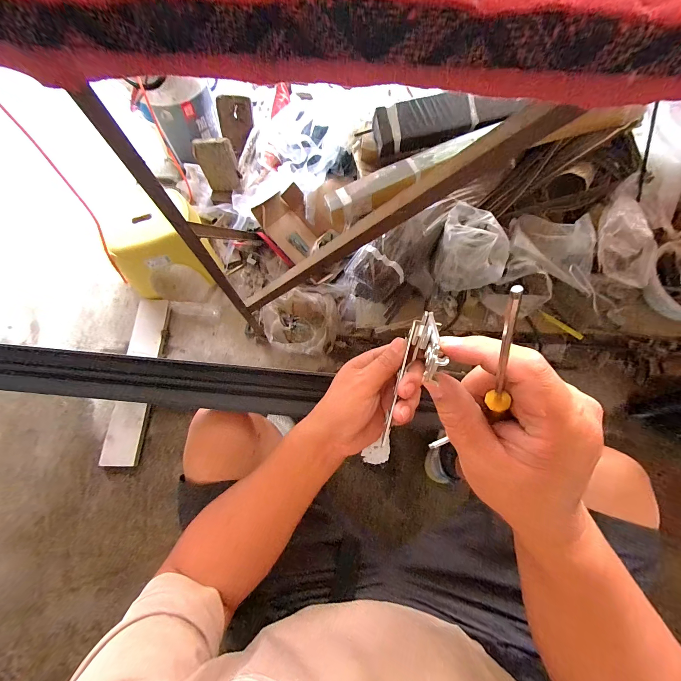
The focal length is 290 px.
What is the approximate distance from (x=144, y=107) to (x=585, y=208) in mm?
1497

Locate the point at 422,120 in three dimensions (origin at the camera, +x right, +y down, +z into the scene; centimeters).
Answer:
(24.5, -65.8, 85.4)

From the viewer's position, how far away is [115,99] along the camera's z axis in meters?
0.919

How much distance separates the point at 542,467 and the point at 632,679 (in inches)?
8.32

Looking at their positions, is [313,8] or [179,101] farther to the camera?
[179,101]

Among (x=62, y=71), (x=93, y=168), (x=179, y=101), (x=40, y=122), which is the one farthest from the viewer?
(x=179, y=101)

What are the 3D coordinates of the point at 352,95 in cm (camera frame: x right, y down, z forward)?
(4.8, -94.5, 110.1)

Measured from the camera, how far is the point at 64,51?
0.846 feet

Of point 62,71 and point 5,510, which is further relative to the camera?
point 5,510

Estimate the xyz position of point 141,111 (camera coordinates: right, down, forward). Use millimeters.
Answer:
(-699, -805, 1003)

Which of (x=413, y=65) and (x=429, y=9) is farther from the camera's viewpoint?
(x=413, y=65)

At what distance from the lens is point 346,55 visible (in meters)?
0.243

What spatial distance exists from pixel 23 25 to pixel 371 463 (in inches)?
37.65

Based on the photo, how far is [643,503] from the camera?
0.369 metres

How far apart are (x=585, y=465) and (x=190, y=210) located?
1.110 m

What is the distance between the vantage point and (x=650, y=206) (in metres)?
0.848

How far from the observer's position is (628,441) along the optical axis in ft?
3.169

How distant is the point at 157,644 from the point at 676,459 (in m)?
1.408

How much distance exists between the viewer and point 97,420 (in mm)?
901

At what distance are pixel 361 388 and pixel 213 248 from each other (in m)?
0.938

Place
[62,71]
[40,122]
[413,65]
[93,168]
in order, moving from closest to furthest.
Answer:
[413,65] < [62,71] < [40,122] < [93,168]

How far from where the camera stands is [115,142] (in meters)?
0.345

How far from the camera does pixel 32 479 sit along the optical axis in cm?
87.1
